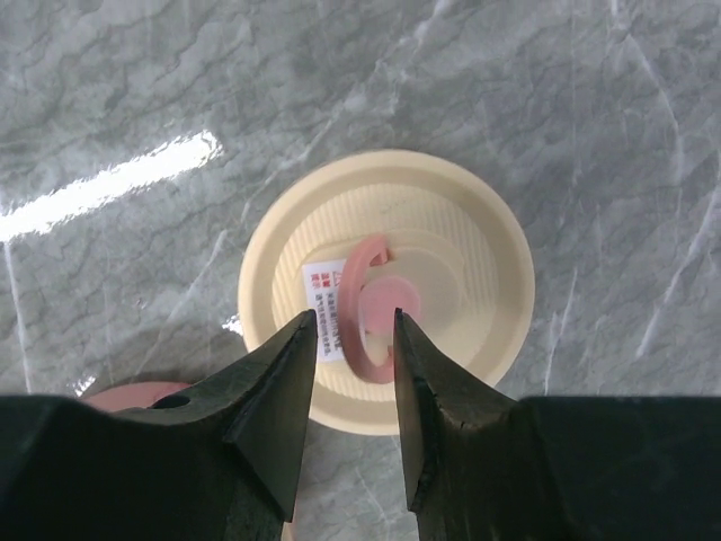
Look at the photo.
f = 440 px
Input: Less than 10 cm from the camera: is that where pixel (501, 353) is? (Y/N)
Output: N.
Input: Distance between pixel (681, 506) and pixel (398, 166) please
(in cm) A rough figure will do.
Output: The distance is about 14 cm.
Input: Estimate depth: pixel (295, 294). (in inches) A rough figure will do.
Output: The camera is 7 in from pixel (295, 294).
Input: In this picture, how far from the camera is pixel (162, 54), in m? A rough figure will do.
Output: Roughly 0.16 m.
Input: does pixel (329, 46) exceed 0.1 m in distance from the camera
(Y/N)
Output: Y.
